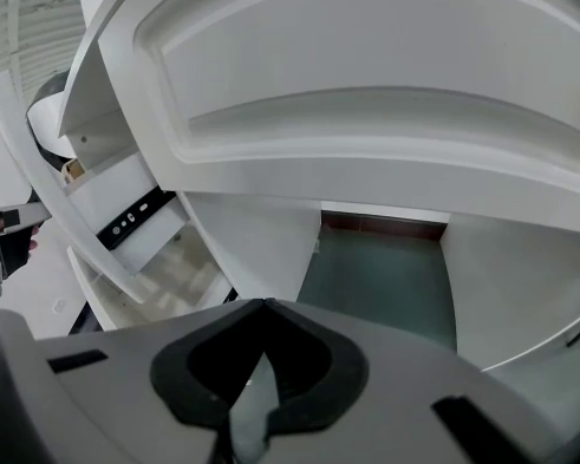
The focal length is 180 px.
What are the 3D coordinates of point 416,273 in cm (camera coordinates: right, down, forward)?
(50.2, 17.0, 65.0)

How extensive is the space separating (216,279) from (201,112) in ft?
0.763

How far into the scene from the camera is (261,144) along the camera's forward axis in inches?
3.26

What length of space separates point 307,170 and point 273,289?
0.376 meters

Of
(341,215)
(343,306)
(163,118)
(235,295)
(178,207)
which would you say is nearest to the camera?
(163,118)

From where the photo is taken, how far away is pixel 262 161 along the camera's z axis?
0.085m

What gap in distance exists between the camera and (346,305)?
2.006 ft

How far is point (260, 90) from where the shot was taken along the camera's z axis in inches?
2.50

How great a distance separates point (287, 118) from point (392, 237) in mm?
864

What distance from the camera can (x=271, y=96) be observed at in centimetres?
6.4

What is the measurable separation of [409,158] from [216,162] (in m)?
0.097

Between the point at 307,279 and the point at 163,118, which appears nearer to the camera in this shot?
the point at 163,118

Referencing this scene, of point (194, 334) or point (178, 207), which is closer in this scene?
point (194, 334)

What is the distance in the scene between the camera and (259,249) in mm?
317

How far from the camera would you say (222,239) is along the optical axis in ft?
0.708

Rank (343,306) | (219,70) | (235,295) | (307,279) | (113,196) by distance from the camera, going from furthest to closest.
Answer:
(307,279) > (343,306) > (235,295) > (113,196) > (219,70)

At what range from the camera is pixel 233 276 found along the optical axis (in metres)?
0.255

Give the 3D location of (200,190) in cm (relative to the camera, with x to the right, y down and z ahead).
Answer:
(-6.4, -2.9, 11.5)

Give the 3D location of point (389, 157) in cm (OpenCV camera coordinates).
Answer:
(4.2, -3.0, 6.7)

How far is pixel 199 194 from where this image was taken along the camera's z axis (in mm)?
167

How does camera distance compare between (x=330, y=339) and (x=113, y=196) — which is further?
(x=113, y=196)

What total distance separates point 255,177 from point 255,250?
0.734 feet

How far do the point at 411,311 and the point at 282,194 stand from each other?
0.694m
